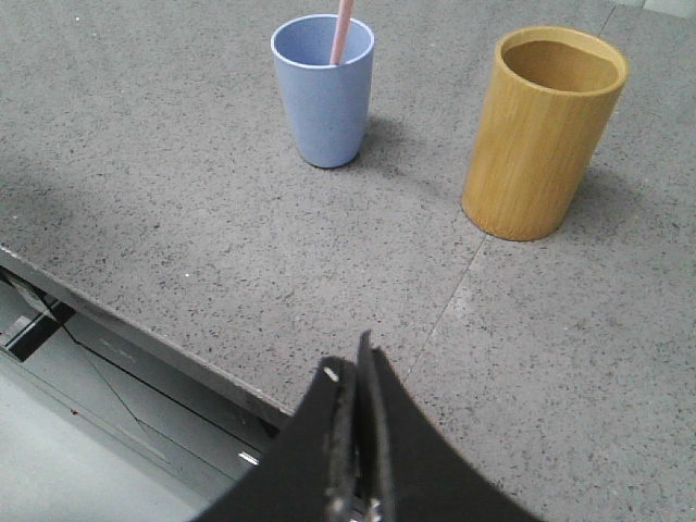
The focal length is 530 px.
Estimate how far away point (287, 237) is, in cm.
42.0
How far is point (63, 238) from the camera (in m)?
0.42
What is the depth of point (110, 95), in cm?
55.2
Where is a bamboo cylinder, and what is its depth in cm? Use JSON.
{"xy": [520, 182], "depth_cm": 36.9}
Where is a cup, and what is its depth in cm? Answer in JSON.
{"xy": [324, 97], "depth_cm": 40.1}
